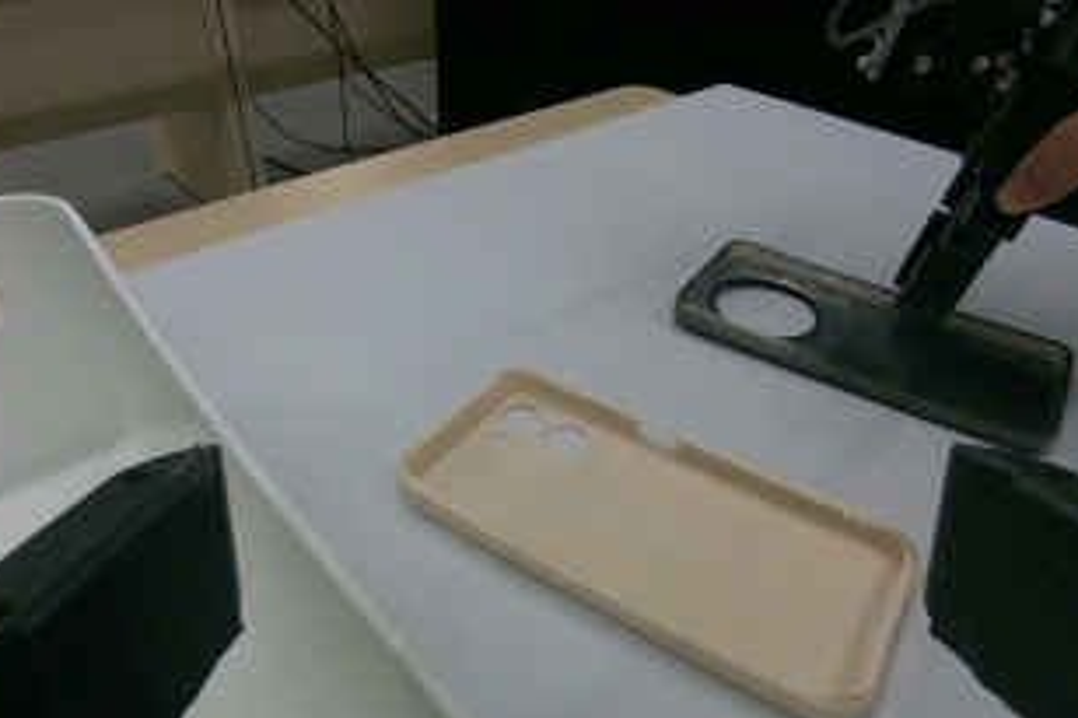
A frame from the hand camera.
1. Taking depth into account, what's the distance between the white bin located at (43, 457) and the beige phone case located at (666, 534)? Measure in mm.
roughly 227 millimeters
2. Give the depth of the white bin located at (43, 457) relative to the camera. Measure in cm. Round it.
roughly 28 centimeters
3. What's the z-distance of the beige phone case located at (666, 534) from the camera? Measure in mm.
roughly 264 millimeters
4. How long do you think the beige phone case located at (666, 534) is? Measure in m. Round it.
roughly 0.17 meters
